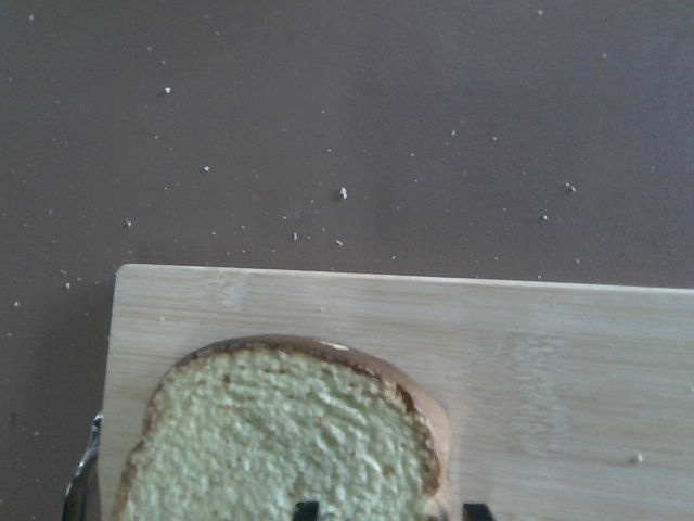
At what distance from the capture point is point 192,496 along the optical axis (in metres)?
0.167

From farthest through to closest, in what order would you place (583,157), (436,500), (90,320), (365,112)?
(90,320) > (365,112) > (583,157) > (436,500)

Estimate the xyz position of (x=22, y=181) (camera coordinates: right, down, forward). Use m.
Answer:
(-0.159, -0.038, 0.244)

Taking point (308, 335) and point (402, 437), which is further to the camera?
point (308, 335)

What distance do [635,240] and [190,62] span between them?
7.81 inches

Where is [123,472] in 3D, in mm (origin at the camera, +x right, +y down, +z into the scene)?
(-80, 76, 178)

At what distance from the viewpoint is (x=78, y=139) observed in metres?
0.238

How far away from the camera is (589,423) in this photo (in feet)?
0.525

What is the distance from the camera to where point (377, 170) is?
0.660 feet

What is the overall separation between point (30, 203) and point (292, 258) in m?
0.137

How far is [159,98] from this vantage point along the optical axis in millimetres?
230

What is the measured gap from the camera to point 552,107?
187mm

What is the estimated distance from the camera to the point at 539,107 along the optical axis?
0.188 meters

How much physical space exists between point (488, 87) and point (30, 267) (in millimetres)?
220

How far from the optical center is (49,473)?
22.2 centimetres

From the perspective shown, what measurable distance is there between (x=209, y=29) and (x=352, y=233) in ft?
0.384

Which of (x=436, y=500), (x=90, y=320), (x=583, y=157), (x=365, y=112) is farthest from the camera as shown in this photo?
(x=90, y=320)

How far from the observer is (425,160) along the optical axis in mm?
197

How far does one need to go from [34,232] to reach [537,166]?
0.227 metres

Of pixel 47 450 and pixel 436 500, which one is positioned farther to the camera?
pixel 47 450

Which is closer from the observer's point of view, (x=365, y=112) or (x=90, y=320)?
(x=365, y=112)

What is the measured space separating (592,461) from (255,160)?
0.168 metres

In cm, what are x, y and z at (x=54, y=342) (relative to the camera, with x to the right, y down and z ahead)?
(-13.4, 3.8, 22.9)
